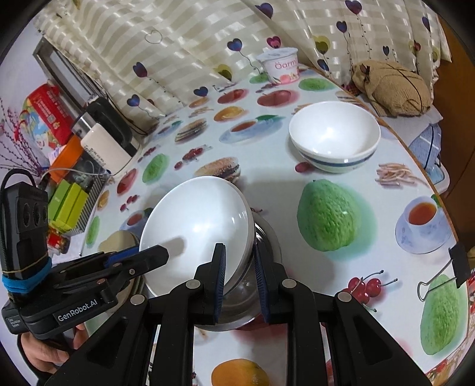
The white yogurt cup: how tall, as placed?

81 mm.

